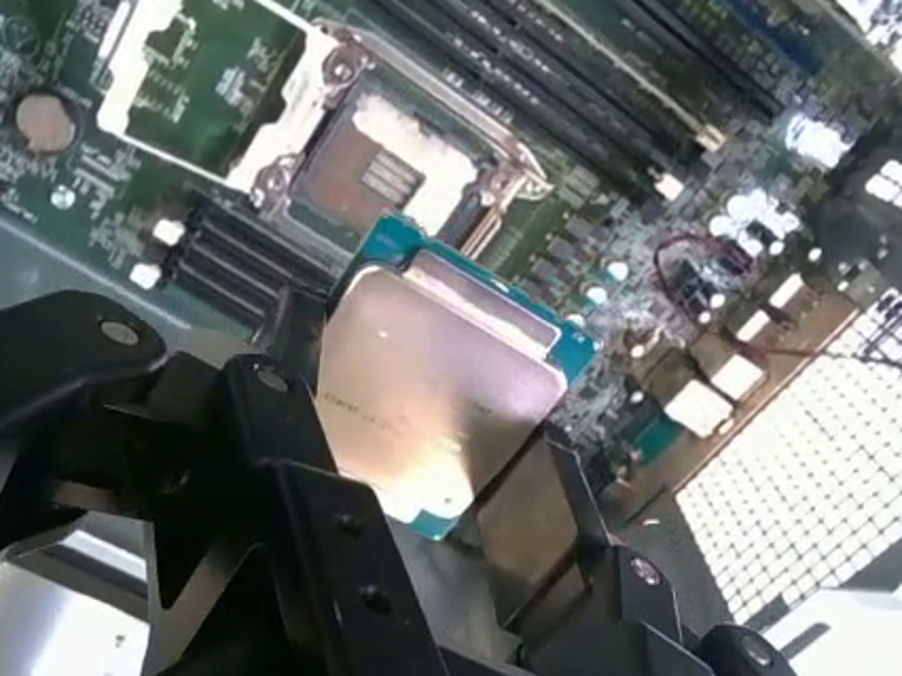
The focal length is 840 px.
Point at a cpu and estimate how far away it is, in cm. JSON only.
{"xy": [424, 403], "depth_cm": 14.3}
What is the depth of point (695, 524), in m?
0.324
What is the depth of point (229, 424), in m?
0.101
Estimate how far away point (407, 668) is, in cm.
7.2
